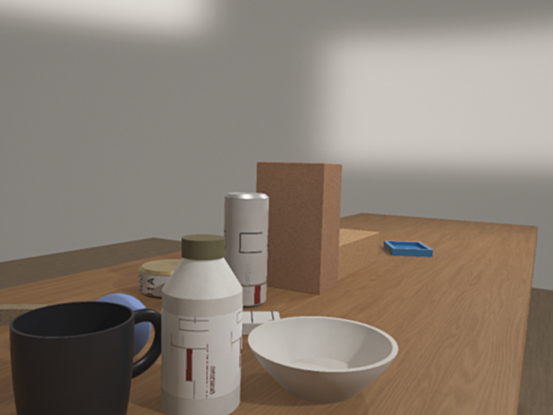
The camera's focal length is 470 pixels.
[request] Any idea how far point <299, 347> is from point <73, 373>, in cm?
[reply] 19 cm.
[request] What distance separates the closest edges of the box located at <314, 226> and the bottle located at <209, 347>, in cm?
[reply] 28 cm.
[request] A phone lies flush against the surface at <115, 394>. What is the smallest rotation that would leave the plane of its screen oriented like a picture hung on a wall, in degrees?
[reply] 5°.
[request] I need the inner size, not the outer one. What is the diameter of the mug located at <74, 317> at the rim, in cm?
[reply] 7 cm.
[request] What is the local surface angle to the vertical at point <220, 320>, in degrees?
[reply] 0°.
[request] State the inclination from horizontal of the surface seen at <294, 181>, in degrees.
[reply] 90°.
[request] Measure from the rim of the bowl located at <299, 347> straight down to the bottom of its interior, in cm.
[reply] 3 cm.
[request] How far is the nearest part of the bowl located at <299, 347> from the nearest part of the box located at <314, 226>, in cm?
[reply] 20 cm.
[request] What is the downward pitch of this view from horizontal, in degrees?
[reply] 5°.
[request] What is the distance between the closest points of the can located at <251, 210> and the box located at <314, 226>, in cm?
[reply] 6 cm.
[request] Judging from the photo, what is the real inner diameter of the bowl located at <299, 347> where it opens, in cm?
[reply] 11 cm.
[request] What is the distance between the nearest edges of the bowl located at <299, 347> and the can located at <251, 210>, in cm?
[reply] 14 cm.
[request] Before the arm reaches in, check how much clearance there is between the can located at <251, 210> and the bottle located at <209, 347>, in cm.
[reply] 19 cm.
